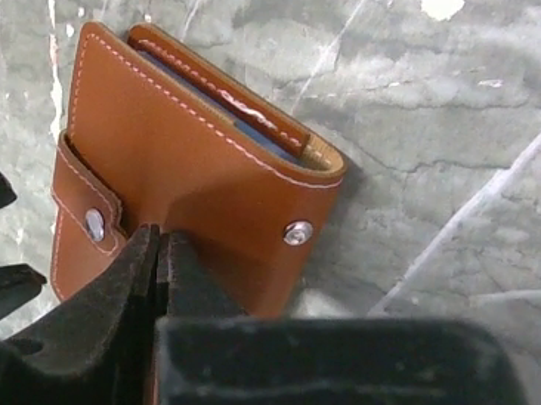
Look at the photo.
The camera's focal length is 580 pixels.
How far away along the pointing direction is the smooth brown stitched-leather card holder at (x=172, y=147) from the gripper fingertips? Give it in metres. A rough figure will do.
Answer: 0.01
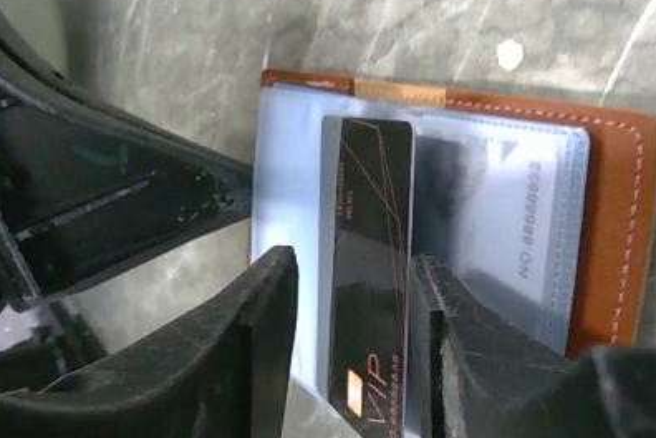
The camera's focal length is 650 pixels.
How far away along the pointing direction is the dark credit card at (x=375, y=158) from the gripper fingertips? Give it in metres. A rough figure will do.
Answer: 0.03
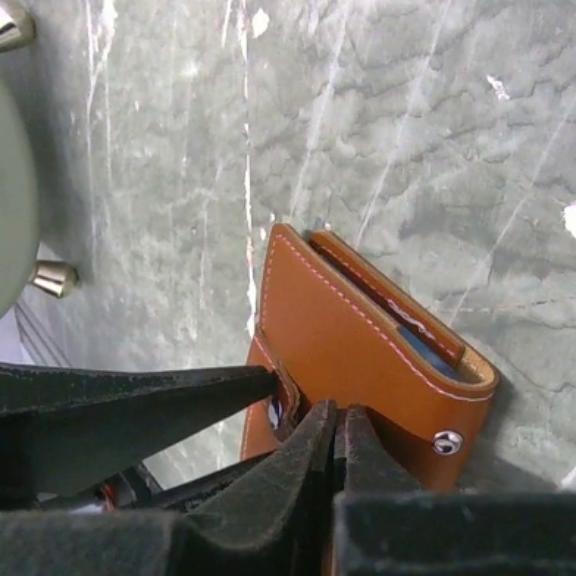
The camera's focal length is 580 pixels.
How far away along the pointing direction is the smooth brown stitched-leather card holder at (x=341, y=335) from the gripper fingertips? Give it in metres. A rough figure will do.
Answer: 0.01
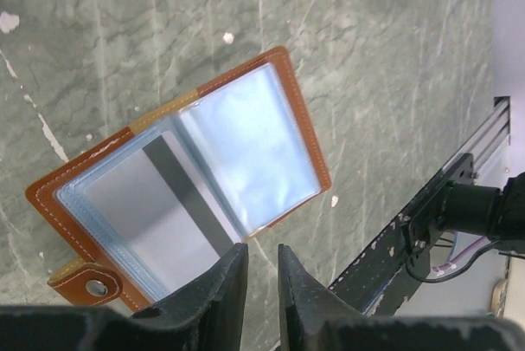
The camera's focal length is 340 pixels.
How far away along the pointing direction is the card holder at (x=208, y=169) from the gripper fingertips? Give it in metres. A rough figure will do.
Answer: 0.06
